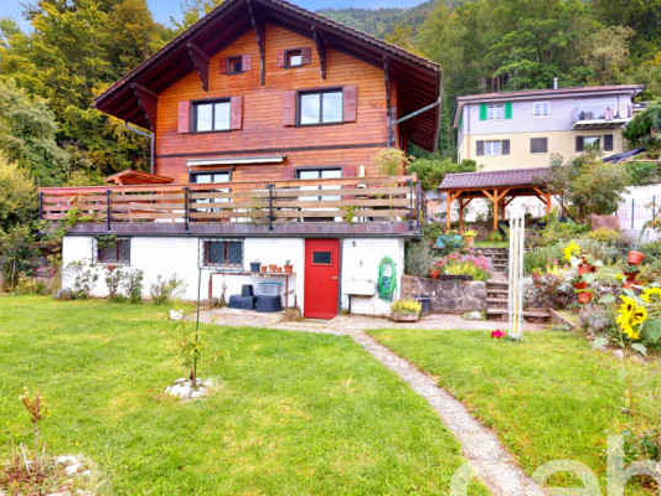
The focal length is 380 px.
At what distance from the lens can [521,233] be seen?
269 inches

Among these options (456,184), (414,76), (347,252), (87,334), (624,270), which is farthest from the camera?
(456,184)

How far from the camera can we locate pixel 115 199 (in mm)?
10965

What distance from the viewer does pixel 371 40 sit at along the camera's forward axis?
11.3m

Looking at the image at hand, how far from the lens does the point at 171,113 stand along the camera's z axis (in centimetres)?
1390

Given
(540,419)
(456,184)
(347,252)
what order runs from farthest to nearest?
(456,184), (347,252), (540,419)

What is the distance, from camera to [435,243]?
39.9ft

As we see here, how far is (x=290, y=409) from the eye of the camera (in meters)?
4.25

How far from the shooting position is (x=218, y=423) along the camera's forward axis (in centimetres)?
395

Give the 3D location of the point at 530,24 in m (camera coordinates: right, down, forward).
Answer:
(18.63, -20.92, 36.26)

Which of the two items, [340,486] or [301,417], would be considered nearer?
[340,486]

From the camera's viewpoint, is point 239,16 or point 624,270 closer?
point 624,270

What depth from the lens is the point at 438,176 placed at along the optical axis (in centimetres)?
2913

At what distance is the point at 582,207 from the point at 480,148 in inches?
629

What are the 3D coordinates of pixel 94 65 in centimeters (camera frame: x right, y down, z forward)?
(-1583, -1227, 2549)

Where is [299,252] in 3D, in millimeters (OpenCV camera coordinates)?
(-810, 114, 9916)

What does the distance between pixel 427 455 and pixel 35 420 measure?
323 cm

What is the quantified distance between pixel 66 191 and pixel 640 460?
13804 mm

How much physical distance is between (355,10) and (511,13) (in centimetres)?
4203

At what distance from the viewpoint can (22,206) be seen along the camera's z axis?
15.8m

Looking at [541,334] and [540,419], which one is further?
[541,334]

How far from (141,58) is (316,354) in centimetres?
3069

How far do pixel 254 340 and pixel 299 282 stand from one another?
3.17 meters
